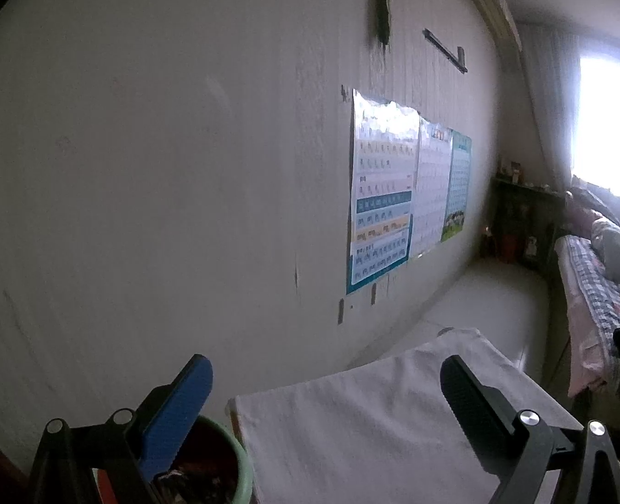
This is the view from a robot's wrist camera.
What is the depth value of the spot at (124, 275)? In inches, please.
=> 15.3 in
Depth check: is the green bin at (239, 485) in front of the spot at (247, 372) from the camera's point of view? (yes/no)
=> yes
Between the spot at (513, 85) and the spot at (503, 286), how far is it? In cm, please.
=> 190.1 cm
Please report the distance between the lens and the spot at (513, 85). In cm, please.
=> 176.1 cm
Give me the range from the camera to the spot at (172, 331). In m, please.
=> 0.470 m
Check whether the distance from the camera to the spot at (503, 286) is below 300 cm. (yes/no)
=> yes
